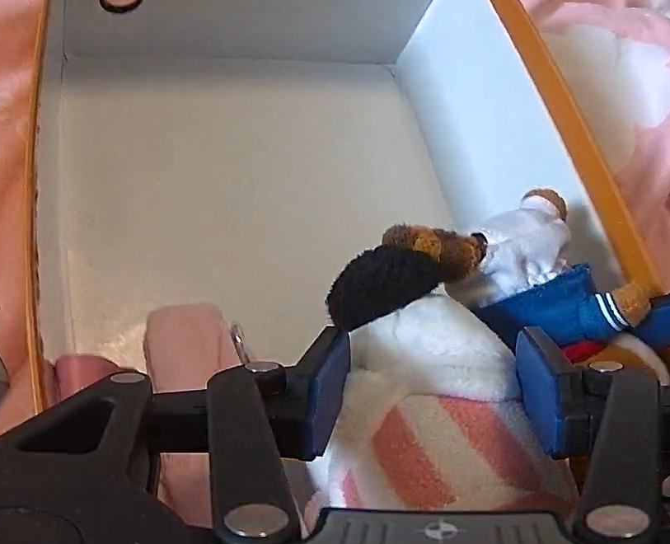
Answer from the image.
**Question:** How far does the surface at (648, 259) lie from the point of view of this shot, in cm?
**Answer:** 21 cm

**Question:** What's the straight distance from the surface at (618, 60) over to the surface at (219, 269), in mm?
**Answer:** 275 mm

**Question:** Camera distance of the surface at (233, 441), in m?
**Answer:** 0.08 m

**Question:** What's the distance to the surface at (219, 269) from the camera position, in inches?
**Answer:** 11 in

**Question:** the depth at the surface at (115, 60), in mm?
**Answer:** 294 mm

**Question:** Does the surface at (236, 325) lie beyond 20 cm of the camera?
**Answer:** yes

